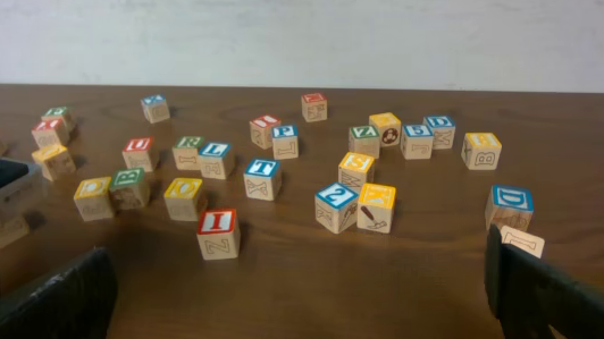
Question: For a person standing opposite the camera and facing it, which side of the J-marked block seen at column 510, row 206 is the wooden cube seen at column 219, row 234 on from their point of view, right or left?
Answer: right

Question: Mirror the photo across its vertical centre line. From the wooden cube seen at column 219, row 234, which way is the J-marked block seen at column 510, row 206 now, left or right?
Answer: left

